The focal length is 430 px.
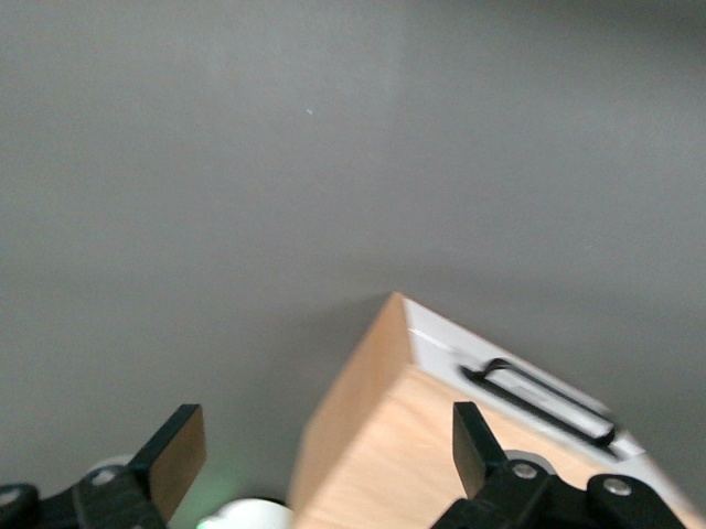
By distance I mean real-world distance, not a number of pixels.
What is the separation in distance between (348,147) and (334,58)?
0.10 meters

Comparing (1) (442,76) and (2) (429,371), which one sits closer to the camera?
(2) (429,371)

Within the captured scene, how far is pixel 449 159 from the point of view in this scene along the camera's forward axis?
529mm

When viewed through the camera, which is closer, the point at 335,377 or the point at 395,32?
the point at 395,32

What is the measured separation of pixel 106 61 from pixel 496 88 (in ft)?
1.53

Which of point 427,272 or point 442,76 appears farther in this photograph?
point 427,272

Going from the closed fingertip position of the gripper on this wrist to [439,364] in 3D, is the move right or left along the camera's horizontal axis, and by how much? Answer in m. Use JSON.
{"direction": "right", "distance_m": 0.090}

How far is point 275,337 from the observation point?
1.982 feet

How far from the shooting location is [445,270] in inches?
22.43

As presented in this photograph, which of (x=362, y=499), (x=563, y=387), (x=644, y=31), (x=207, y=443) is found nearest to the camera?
(x=362, y=499)

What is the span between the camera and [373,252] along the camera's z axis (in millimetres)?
566

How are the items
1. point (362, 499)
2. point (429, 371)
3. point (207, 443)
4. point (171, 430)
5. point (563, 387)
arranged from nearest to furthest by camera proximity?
point (171, 430) → point (429, 371) → point (362, 499) → point (563, 387) → point (207, 443)

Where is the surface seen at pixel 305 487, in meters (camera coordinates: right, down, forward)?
(-0.058, 0.247, 0.480)

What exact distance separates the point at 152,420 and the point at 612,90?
0.77 m

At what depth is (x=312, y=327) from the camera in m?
0.60

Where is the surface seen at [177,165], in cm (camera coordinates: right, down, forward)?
(-22.8, -13.1, 54.0)

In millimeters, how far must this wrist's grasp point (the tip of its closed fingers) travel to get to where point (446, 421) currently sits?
254

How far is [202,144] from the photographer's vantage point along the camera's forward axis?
1.746 ft

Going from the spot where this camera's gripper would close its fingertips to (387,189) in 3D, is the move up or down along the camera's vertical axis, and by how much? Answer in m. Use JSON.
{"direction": "up", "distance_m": 0.164}

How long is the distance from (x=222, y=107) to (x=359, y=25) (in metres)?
0.19

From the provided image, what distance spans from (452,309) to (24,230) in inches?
23.14

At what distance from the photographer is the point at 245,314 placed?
0.60 metres

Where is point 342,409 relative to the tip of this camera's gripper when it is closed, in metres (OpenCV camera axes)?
(-0.006, 0.103, 0.340)

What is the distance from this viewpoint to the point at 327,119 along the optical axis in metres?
0.52

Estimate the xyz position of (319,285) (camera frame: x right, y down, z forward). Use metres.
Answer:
(-0.050, 0.023, 0.581)

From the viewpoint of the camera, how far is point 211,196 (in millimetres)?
550

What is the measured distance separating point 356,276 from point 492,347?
8.12 inches
